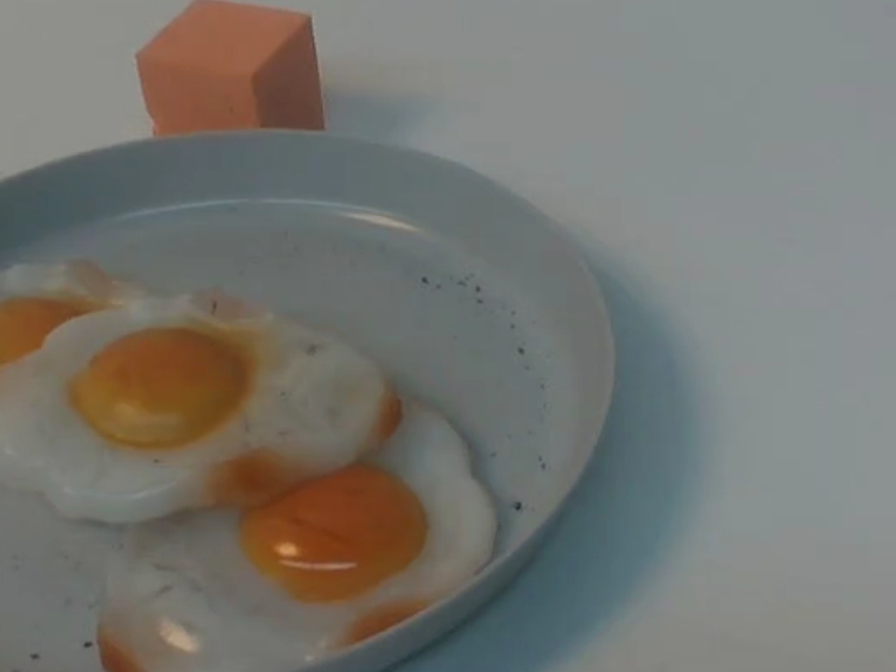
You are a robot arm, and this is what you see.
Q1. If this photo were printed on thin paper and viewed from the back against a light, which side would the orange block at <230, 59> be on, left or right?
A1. right

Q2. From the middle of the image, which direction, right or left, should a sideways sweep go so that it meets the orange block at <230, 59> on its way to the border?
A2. left

